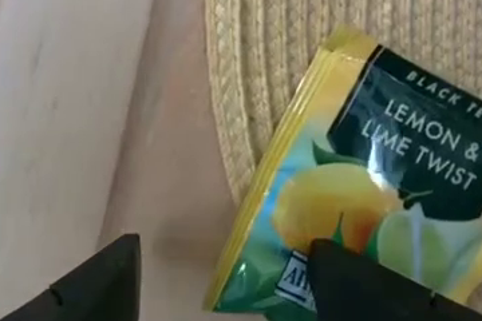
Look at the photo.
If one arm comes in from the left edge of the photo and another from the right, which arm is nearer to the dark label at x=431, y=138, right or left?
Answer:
Right.
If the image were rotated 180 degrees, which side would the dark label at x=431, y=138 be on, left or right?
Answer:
Left.
